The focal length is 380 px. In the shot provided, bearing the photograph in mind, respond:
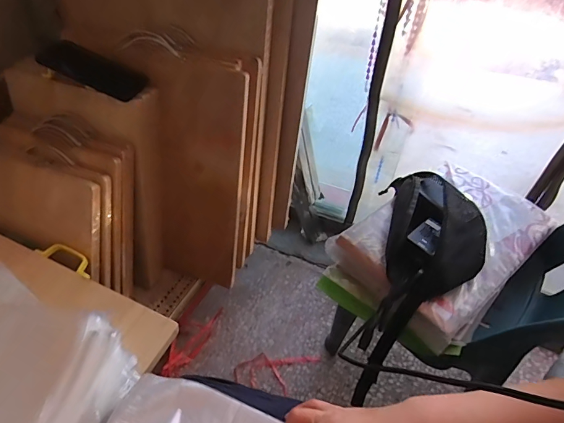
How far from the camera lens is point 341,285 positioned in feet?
2.249

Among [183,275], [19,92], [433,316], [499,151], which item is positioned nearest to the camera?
[433,316]

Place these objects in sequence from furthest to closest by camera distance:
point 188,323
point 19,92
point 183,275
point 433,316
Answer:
1. point 188,323
2. point 183,275
3. point 19,92
4. point 433,316

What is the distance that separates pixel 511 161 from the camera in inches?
51.62

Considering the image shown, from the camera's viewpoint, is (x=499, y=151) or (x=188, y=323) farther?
(x=499, y=151)

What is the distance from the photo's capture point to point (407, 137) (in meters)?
0.858

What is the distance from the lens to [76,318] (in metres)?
0.566

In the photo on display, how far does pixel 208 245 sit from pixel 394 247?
41.0 cm

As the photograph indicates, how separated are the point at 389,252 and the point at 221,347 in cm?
54.6

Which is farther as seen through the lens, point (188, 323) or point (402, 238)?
point (188, 323)

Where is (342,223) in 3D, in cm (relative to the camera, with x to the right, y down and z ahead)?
(18.5, 3.7, 116.3)

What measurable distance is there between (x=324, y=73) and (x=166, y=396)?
1471 mm

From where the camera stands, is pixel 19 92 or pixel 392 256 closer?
pixel 392 256

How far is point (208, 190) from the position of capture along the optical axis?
769mm

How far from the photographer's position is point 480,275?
62.3 cm

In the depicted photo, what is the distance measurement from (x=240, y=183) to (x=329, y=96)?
1.001 m

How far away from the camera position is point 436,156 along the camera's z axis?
873 millimetres

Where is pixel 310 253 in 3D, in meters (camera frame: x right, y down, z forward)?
(0.087, 0.129, 1.152)

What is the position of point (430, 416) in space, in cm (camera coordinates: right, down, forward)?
(14.3, 19.8, 36.7)

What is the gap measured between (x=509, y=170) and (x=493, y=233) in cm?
79.8

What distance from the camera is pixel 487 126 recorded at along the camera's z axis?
732 mm

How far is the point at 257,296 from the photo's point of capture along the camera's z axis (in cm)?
105.7

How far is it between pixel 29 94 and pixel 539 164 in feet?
4.783
